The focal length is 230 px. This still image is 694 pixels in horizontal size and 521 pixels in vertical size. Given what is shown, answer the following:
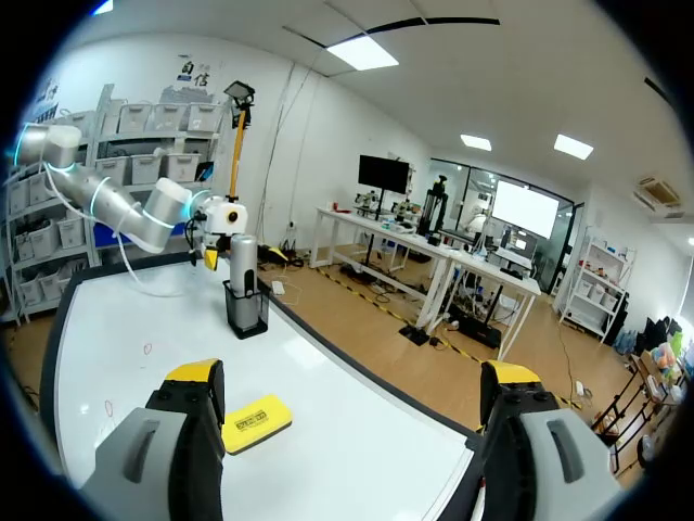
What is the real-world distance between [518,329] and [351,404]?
1.651m

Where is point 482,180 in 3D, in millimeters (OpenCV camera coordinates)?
(3237, -2124, 4782)

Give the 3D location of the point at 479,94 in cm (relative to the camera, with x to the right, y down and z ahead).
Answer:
(165.6, -222.0, 200.3)

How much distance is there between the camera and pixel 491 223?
8.291 ft

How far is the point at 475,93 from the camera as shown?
2.026 metres

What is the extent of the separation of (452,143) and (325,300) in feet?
15.513

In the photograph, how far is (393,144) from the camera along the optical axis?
4087 millimetres

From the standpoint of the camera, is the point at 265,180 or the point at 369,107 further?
the point at 369,107

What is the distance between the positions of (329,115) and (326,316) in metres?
2.738

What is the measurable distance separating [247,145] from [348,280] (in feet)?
6.502

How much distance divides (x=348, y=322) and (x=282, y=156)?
2.122 m

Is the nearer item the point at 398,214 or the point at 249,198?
the point at 249,198

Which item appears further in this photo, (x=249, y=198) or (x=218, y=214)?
(x=249, y=198)

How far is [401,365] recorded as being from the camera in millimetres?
1492

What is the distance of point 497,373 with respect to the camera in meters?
0.071

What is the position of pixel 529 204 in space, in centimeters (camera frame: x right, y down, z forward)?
(152.0, -52.4, 147.7)

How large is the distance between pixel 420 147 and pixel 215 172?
4814 mm

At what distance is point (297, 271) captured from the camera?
263.6 centimetres

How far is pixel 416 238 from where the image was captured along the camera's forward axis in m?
1.990

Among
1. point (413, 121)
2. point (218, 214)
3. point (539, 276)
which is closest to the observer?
point (218, 214)

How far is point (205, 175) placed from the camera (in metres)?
1.560

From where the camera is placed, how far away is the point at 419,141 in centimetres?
476.3

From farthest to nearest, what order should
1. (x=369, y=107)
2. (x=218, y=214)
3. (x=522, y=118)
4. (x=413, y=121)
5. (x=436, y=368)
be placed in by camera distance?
(x=413, y=121) > (x=369, y=107) > (x=522, y=118) > (x=436, y=368) > (x=218, y=214)
